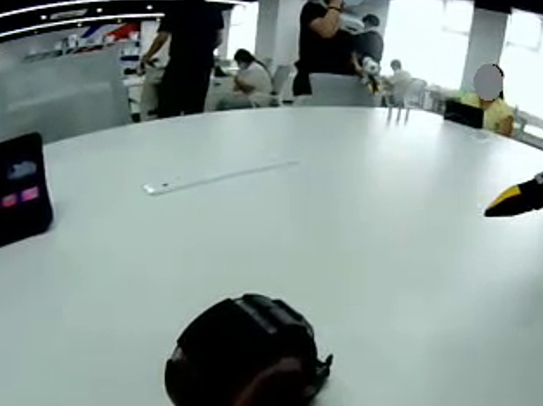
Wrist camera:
I need to know which of the spot at pixel (x=297, y=113) and the tape measure at (x=245, y=375) is farther from the camera.
the spot at pixel (x=297, y=113)
I need to know which of the spot at pixel (x=444, y=89) and the spot at pixel (x=469, y=104) is farther from the camera.
the spot at pixel (x=444, y=89)
I need to know which of the spot at pixel (x=259, y=68) and the spot at pixel (x=465, y=283) is farther from the camera.
the spot at pixel (x=259, y=68)
I need to know which of the spot at pixel (x=418, y=2) and the spot at pixel (x=39, y=113) is farther from the camera.
the spot at pixel (x=418, y=2)
